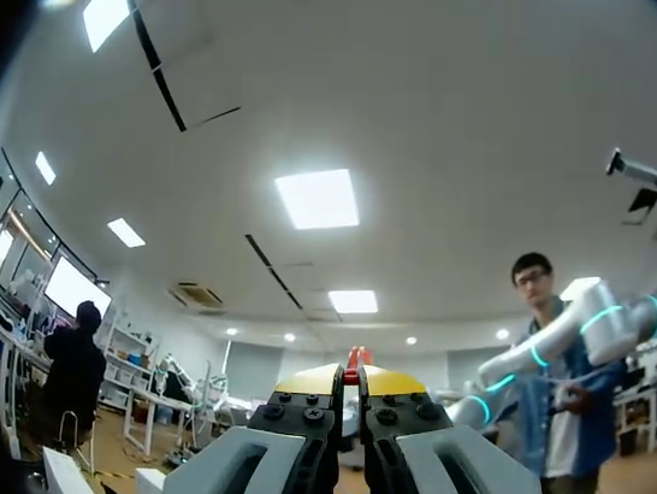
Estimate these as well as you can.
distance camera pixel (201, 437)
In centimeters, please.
about 193.6 cm
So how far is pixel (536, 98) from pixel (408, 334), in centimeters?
about 390.0 cm
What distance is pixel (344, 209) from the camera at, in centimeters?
about 209.5 cm
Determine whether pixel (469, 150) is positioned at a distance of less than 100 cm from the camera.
no
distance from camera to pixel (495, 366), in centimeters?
about 58.1 cm
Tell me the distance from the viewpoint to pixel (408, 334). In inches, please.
about 158.1 in
